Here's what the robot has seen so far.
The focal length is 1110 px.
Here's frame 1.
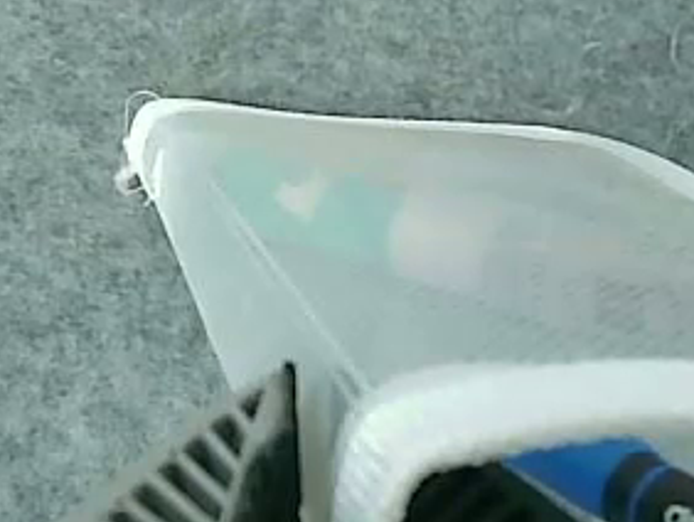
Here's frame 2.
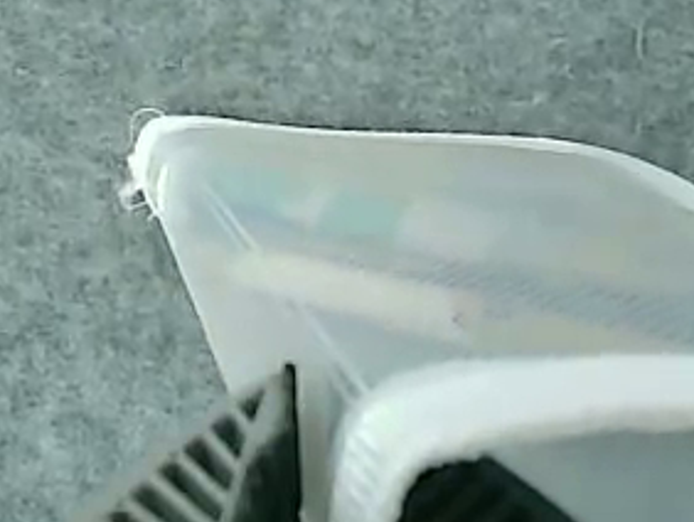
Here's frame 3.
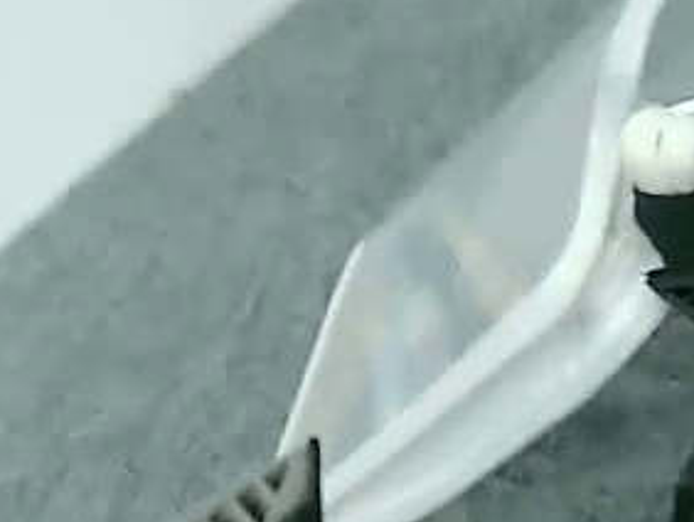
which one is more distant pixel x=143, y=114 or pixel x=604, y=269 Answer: pixel x=143, y=114
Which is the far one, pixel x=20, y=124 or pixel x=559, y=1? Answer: pixel x=20, y=124
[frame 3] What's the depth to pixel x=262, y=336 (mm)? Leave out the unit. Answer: 418
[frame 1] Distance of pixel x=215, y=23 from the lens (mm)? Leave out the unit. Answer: 343
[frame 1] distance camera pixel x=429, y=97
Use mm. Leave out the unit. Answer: 339
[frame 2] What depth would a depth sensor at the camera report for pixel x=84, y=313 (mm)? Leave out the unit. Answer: 310
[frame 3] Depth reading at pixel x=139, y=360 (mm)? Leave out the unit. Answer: 442
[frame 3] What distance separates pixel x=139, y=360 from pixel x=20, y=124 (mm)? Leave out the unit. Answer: 151
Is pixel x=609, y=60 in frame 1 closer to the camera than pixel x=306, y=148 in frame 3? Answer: yes
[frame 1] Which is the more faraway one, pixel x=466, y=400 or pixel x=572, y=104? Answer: pixel x=572, y=104
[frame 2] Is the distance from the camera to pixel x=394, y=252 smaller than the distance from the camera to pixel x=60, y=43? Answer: yes
